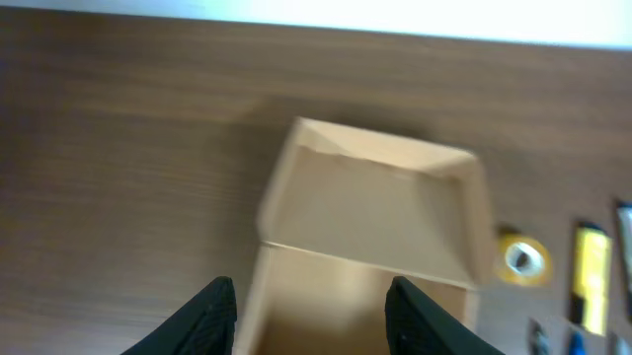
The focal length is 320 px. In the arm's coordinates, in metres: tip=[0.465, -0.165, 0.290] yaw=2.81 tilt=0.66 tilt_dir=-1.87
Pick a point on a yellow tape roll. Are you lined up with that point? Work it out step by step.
Yellow tape roll: at (525, 267)
Where the gripper would land if lowered vertically: (322, 259)
Gap right in the picture ≈ 0.234 m
Gap up in the picture ≈ -0.012 m
Picture right, in the arm's axes = (cos(yaw), sin(yaw)) = (cos(2.81), sin(2.81)) = (-0.946, 0.326)
Picture up, in the arm's axes = (-sin(yaw), cos(yaw)) = (-0.326, -0.946)
Move = gap right × picture right + gap up × picture up = 0.234 × (-0.946, 0.326) + (-0.012) × (-0.326, -0.946) = (-0.217, 0.088) m
Target = tip + move = (0.465, -0.165) + (-0.217, 0.088) = (0.248, -0.077) m
Length of the move = √((-0.217)² + 0.088²) = 0.234 m
Lined up (within 0.02 m)? 0.234 ≥ 0.02, so no
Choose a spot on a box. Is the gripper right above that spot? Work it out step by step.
Box: at (373, 212)
Where the gripper would land if lowered vertically: (322, 259)
Gap right in the picture ≈ 0.053 m
Gap up in the picture ≈ 0.046 m
Picture right, in the arm's axes = (cos(yaw), sin(yaw)) = (cos(2.81), sin(2.81)) = (-0.946, 0.326)
Picture up, in the arm's axes = (-sin(yaw), cos(yaw)) = (-0.326, -0.946)
Move = gap right × picture right + gap up × picture up = 0.053 × (-0.946, 0.326) + 0.046 × (-0.326, -0.946) = (-0.065, -0.026) m
Target = tip + move = (0.465, -0.165) + (-0.065, -0.026) = (0.400, -0.191) m
Length of the move = √((-0.065)² + (-0.026)²) = 0.070 m
Lined up (within 0.02 m)? 0.070 ≥ 0.02, so no
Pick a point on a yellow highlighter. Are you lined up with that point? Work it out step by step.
Yellow highlighter: at (589, 297)
Where the gripper would land if lowered vertically: (322, 259)
Gap right in the picture ≈ 0.298 m
Gap up in the picture ≈ -0.043 m
Picture right, in the arm's axes = (cos(yaw), sin(yaw)) = (cos(2.81), sin(2.81)) = (-0.946, 0.326)
Picture up, in the arm's axes = (-sin(yaw), cos(yaw)) = (-0.326, -0.946)
Move = gap right × picture right + gap up × picture up = 0.298 × (-0.946, 0.326) + (-0.043) × (-0.326, -0.946) = (-0.268, 0.138) m
Target = tip + move = (0.465, -0.165) + (-0.268, 0.138) = (0.197, -0.027) m
Length of the move = √((-0.268)² + 0.138²) = 0.301 m
Lined up (within 0.02 m)? 0.301 ≥ 0.02, so no
